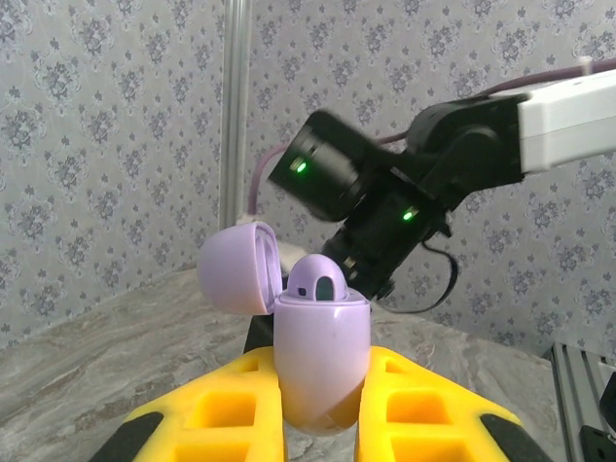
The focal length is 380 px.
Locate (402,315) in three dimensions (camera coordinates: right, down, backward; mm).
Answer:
(179, 160, -720)

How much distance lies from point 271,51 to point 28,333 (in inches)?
26.50

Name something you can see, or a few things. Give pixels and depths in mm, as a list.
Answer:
- lilac charging case (321, 358): 71 mm

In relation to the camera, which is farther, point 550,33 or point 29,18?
point 550,33

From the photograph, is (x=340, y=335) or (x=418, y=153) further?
(x=418, y=153)

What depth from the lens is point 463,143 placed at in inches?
9.44

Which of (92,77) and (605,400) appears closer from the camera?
(605,400)

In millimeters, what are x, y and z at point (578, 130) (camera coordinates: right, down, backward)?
(182, -67, -251)

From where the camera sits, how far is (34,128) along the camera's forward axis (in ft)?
1.728

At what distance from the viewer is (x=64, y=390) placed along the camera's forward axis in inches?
18.71

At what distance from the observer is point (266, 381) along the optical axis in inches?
2.85

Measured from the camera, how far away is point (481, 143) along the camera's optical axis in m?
0.240

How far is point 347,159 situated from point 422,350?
0.459m

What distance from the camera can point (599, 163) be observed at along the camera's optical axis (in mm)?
589

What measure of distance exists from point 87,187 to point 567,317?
2.786ft

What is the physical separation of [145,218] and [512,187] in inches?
26.48

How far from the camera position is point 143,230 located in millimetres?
734

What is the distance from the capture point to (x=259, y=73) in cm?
82.5
